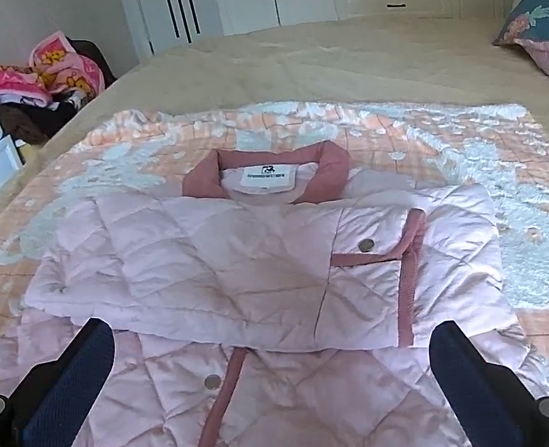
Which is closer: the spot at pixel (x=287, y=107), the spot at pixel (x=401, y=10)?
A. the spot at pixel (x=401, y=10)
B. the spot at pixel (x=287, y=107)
B.
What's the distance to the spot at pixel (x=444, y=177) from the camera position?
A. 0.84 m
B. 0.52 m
B.
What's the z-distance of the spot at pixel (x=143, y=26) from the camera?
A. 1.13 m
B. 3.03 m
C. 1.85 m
B.
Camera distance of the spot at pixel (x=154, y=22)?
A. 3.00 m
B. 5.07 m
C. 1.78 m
A.
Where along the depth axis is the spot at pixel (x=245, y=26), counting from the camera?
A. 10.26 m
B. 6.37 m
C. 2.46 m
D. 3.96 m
C.
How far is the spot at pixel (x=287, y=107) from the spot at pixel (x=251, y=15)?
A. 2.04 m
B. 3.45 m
A.
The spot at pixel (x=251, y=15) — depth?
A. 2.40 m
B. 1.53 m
A.
